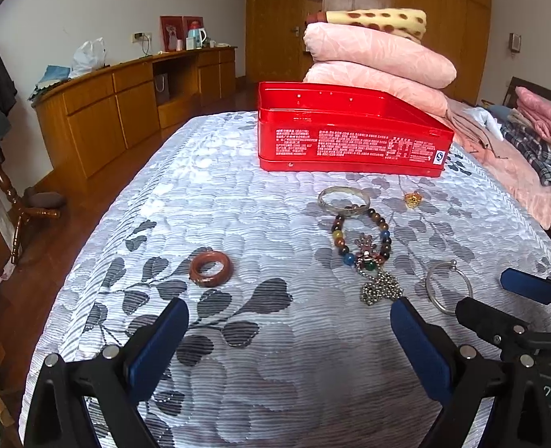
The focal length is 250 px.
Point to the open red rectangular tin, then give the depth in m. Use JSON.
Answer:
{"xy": [348, 146], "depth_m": 0.248}

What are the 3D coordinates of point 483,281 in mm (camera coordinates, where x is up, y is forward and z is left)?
(-47, 148, -173)

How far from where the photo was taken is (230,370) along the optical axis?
0.110 meters

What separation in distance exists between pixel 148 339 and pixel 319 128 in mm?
230

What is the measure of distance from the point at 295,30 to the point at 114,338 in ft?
13.665

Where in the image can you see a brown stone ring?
(210, 269)

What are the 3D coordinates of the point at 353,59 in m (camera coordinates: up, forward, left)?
(0.665, 0.801, -0.302)

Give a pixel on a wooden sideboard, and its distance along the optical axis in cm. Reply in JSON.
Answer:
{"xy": [127, 102], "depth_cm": 126.9}

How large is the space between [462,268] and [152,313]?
0.774 ft

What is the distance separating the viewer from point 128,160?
1352 millimetres

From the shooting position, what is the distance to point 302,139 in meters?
0.242

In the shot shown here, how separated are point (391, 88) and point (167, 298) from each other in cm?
104.7

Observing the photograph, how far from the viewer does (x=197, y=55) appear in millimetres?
1786

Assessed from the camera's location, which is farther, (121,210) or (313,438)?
(121,210)

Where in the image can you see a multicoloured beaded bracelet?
(364, 239)

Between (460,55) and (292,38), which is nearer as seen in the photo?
(460,55)

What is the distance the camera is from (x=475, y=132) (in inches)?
26.58

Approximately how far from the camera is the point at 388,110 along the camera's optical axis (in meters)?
0.402

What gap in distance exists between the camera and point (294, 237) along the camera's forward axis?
0.189 meters

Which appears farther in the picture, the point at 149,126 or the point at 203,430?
the point at 149,126

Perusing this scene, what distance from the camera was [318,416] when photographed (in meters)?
0.091
